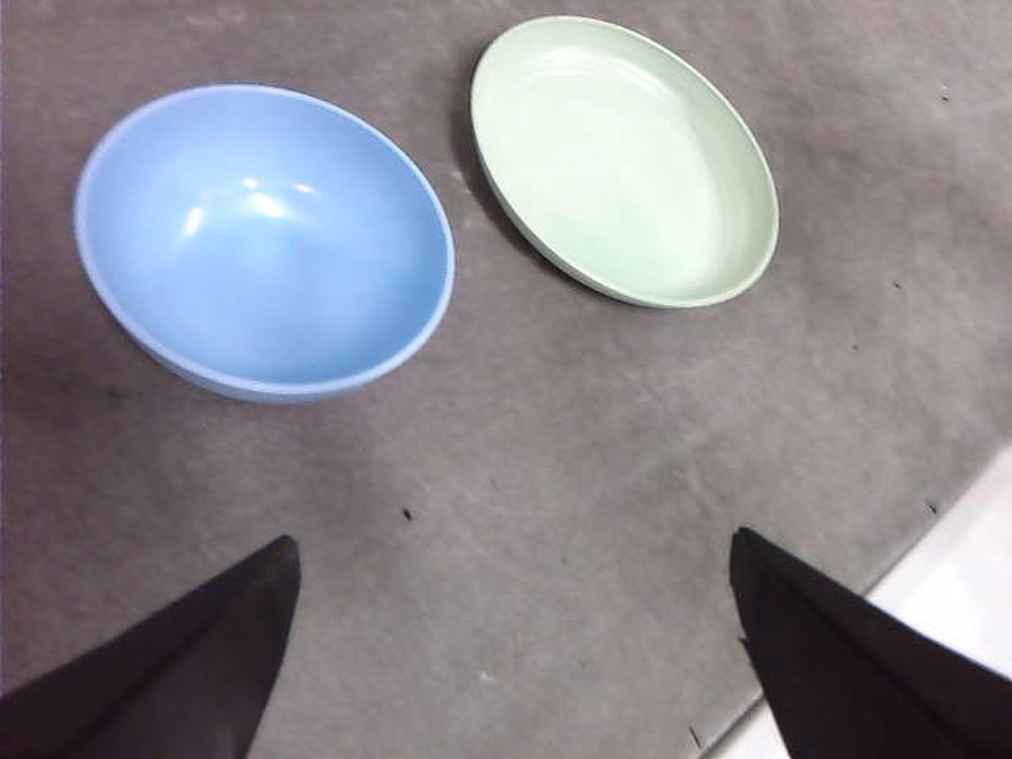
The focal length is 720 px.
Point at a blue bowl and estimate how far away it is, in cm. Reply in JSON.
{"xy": [264, 241], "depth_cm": 32.0}
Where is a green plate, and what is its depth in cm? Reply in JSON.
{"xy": [620, 162], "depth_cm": 44.2}
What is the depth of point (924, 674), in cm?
7.7
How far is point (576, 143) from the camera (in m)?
0.43
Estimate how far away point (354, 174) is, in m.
0.32
